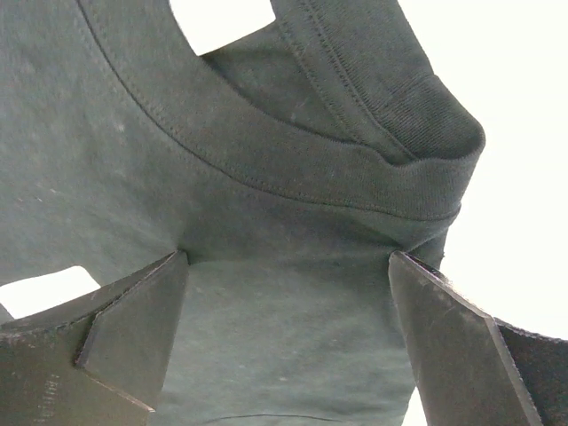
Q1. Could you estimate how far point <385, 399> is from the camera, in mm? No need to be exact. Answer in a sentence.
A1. The camera's distance to point <385, 399> comes out to 197 millimetres.

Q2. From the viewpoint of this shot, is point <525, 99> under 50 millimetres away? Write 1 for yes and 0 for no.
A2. 0

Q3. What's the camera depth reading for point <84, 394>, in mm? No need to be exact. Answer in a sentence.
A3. In camera coordinates, point <84, 394> has a depth of 76 millimetres.

